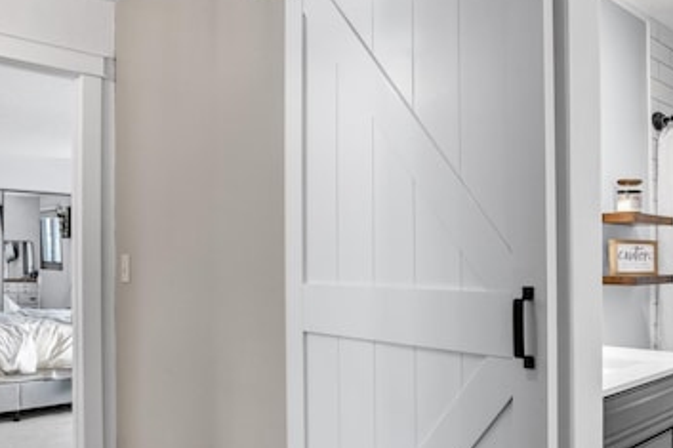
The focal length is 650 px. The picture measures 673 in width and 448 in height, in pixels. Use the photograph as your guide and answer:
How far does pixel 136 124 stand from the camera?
308 centimetres

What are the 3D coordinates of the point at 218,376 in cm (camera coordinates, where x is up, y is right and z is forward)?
(-55, -42, 240)

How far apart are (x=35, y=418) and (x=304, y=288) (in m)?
4.35

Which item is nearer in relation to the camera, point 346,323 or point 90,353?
point 346,323

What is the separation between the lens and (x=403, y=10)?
163 centimetres

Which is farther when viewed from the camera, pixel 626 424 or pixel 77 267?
pixel 77 267

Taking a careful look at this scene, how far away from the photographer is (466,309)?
1.40 metres

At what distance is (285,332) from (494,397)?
2.86 ft

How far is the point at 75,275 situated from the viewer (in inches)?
124

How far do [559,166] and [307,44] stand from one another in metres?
0.90

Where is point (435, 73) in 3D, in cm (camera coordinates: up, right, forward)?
(34, 23, 153)

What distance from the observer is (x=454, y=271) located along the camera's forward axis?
4.75ft

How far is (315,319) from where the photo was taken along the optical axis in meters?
1.83

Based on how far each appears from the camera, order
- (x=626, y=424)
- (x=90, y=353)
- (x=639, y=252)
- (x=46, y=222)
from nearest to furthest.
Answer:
(x=626, y=424) → (x=639, y=252) → (x=90, y=353) → (x=46, y=222)

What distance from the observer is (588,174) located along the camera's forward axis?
133 cm

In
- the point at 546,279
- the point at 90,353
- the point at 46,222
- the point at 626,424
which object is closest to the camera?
the point at 546,279

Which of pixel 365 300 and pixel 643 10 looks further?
pixel 643 10

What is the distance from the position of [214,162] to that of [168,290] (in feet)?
1.98

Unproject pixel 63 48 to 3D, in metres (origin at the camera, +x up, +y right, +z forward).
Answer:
(0.75, -1.16, 3.17)

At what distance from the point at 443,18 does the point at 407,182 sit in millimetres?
379

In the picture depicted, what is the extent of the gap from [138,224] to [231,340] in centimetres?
93

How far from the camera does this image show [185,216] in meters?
2.65

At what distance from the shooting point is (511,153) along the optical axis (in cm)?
133
